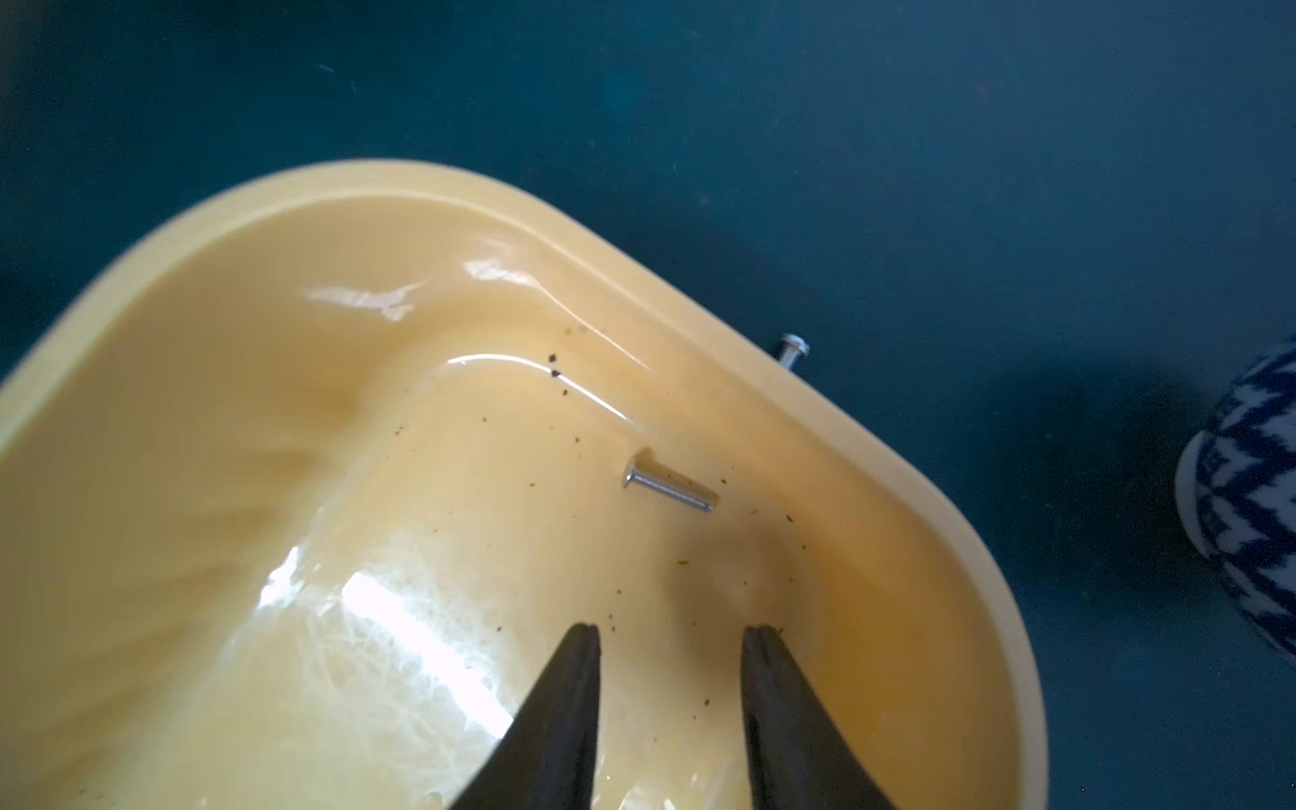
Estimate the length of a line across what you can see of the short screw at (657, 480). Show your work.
Real size: about 2.8 cm
Endpoints: (626, 471), (714, 497)
Apparent size = sqrt((714 - 626)^2 + (497 - 471)^2) = 92 px
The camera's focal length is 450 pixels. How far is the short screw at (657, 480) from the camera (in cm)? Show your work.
Depth = focal length * real size / apparent size = 450 * 2.8 / 92 = 13.7 cm
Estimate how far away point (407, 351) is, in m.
0.117
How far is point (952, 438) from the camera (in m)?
0.151
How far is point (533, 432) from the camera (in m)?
0.133
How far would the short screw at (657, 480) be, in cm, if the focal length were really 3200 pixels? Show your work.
Depth = focal length * real size / apparent size = 3200 * 2.8 / 92 = 97.4 cm
